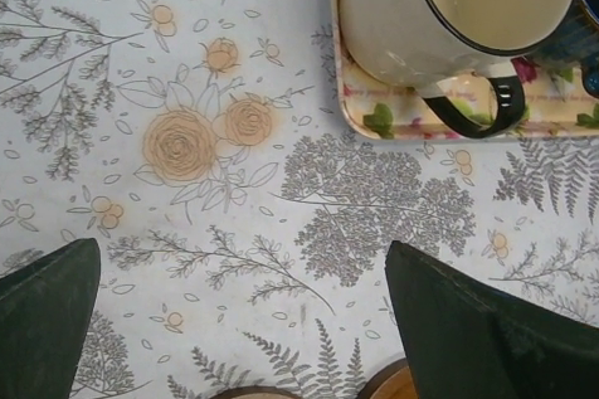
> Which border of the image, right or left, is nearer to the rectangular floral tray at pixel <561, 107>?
Right.
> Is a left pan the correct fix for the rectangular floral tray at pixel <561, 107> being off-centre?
No.
